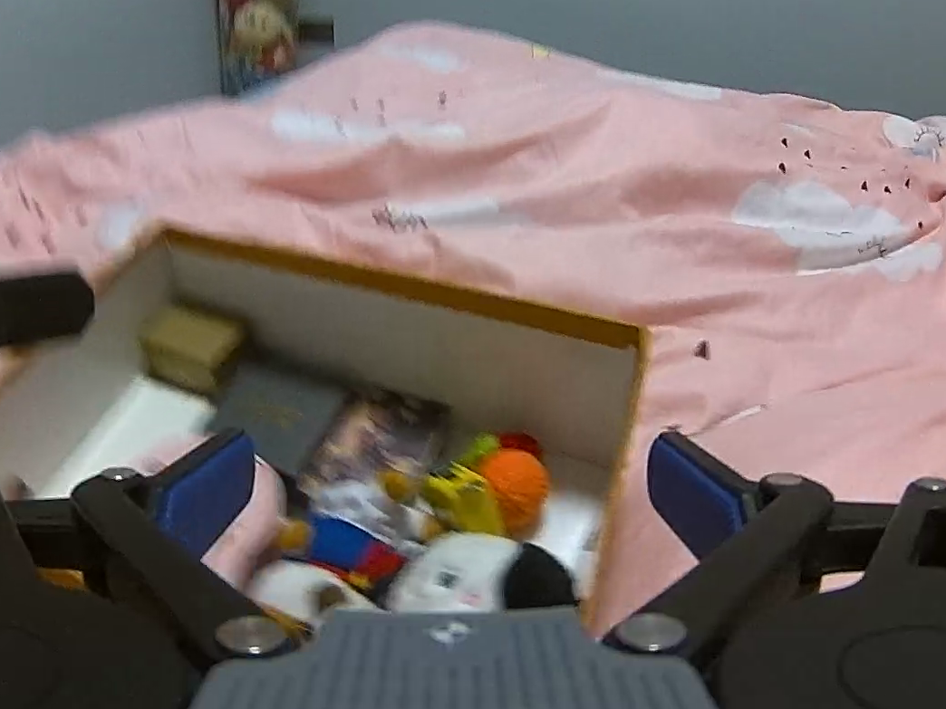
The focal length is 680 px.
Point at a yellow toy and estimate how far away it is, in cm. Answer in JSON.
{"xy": [467, 494], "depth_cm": 30.8}
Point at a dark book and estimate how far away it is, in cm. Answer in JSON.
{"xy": [274, 416], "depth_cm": 37.3}
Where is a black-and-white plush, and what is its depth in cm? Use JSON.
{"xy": [481, 578], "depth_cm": 25.3}
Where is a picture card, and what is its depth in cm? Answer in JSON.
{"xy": [383, 430], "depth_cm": 37.8}
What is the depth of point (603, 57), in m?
1.88
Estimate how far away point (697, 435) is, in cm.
37.0
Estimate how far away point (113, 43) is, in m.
1.64
